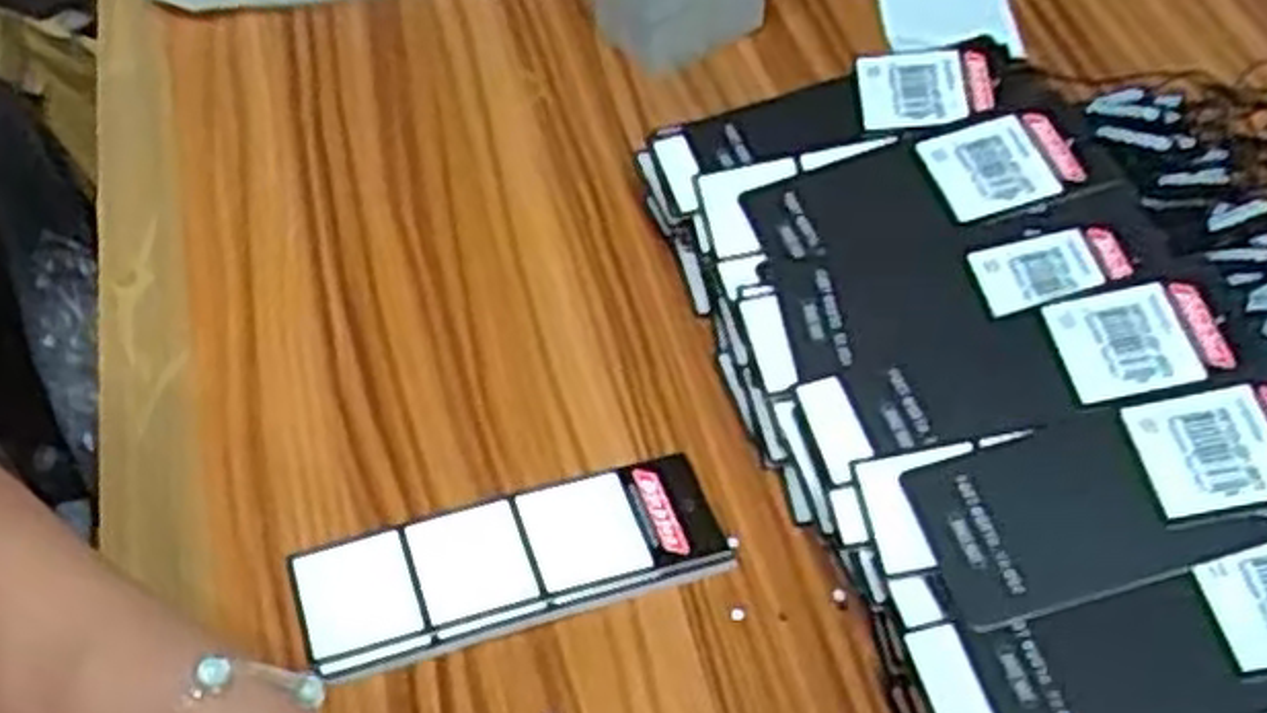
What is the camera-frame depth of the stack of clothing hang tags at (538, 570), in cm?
37.4
